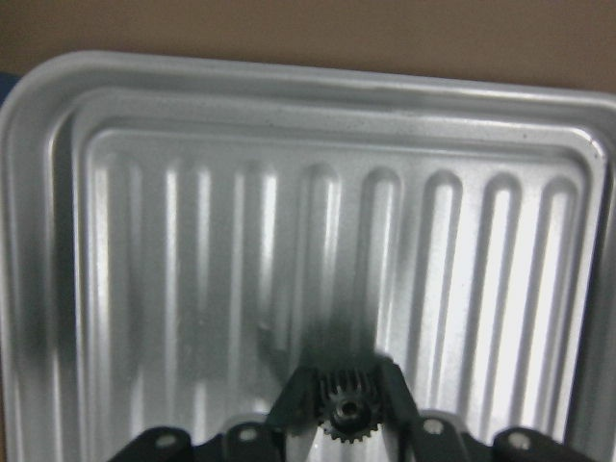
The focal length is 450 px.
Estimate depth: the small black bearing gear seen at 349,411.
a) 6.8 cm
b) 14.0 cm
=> b
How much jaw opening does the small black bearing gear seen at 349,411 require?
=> 1.9 cm.
